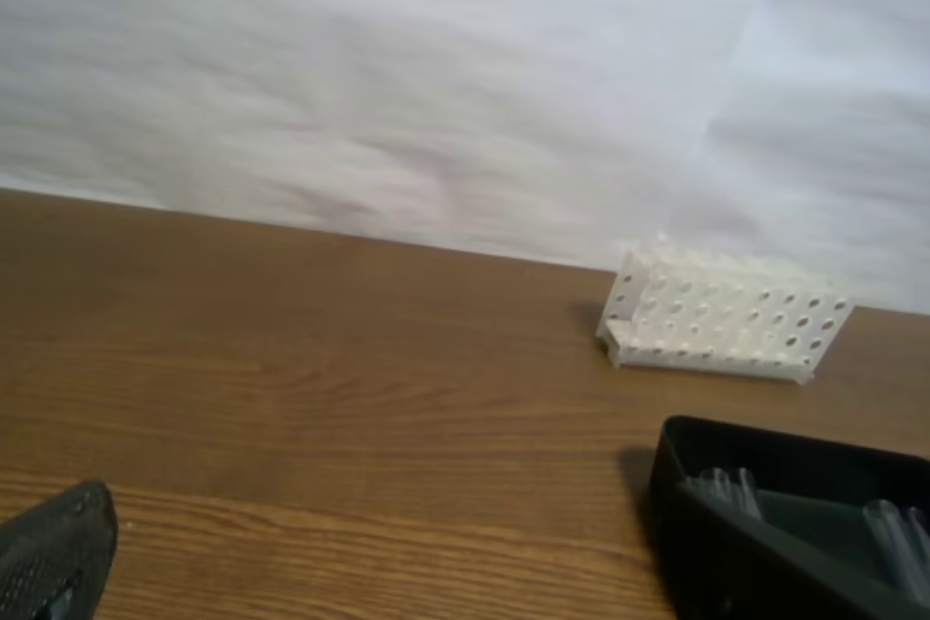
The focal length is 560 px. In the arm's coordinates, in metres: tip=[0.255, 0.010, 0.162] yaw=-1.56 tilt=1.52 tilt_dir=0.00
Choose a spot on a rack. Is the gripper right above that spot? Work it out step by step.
Rack: pixel (722, 310)
Going straight down, the gripper lands: below the picture
Gap right in the picture ≈ 0.280 m
Gap up in the picture ≈ 0.332 m
Picture right, in the arm's axes = (cos(yaw), sin(yaw)) = (cos(-1.56), sin(-1.56)) = (0.011, -1.000)
Picture up, in the arm's axes = (-sin(yaw), cos(yaw)) = (1.000, 0.011)
Move = gap right × picture right + gap up × picture up = 0.280 × (0.011, -1.000) + 0.332 × (1.000, 0.011) = (0.335, -0.276) m
Target = tip + move = (0.255, 0.010) + (0.335, -0.276) = (0.590, -0.266) m
Distance to move = √(0.335² + (-0.276)²) = 0.434 m
Lined up (within 0.02 m)? 0.434 ≥ 0.02, so no
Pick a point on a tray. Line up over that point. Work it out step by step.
Tray: pixel (808, 519)
Going straight down, the gripper lands: below the picture
Gap right in the picture ≈ 0.281 m
Gap up in the picture ≈ 0.177 m
Picture right, in the arm's axes = (cos(yaw), sin(yaw)) = (cos(-1.56), sin(-1.56)) = (0.011, -1.000)
Picture up, in the arm's axes = (-sin(yaw), cos(yaw)) = (1.000, 0.011)
Move = gap right × picture right + gap up × picture up = 0.281 × (0.011, -1.000) + 0.177 × (1.000, 0.011) = (0.180, -0.279) m
Target = tip + move = (0.255, 0.010) + (0.180, -0.279) = (0.435, -0.269) m
Distance to move = √(0.180² + (-0.279)²) = 0.332 m
Lined up to begin with (within 0.02 m)? 0.332 ≥ 0.02, so no
